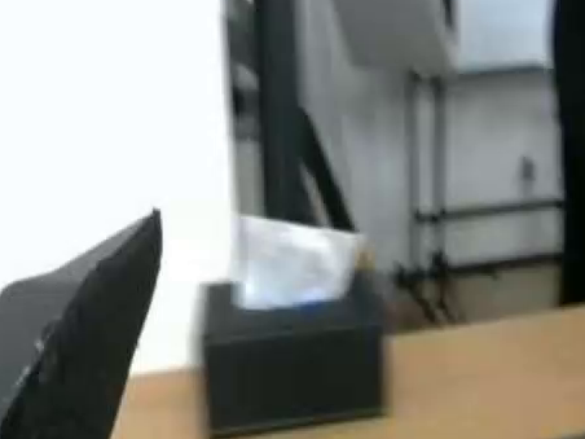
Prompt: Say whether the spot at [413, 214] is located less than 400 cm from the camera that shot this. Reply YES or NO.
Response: YES.

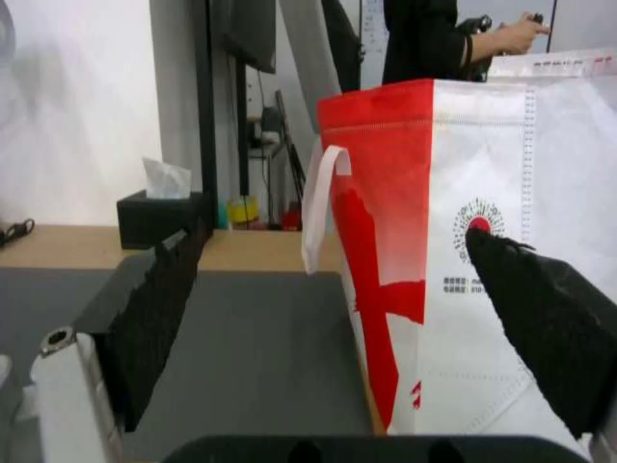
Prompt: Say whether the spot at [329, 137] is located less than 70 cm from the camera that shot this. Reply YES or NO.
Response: YES.

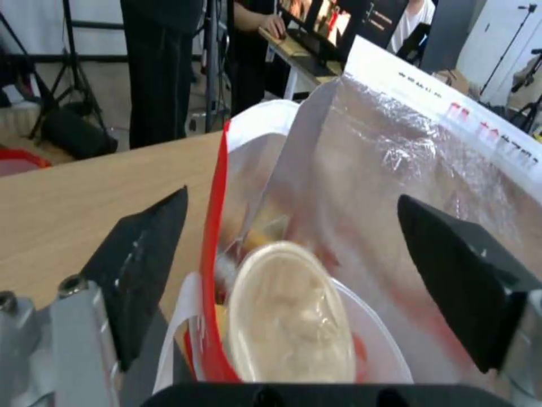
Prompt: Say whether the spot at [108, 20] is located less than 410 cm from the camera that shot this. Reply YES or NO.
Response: YES.

